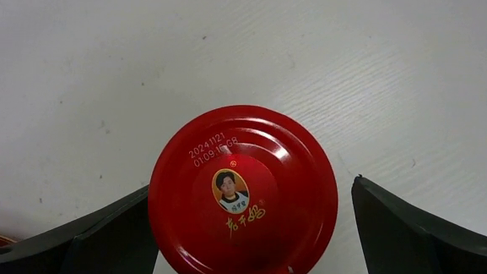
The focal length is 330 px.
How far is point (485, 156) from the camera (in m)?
0.237
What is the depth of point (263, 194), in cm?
11.1
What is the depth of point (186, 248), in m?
0.112
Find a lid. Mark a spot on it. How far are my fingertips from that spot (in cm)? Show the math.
Where the fingertips would meet: pixel (259, 188), depth ≈ 14.9 cm
Lid: pixel (253, 184), depth ≈ 11.2 cm
Ahead = object depth - fingertip depth = 11.2 - 14.9 = -3.7 cm
Right of the fingertips ≈ -0.1 cm
Down from the fingertips ≈ -0.6 cm
Straight-line distance = sqrt(ahead^2 + right^2 + down^2) = sqrt((-3.7)^2 + (-0.1)^2 + (-0.6)^2) = 3.7 cm
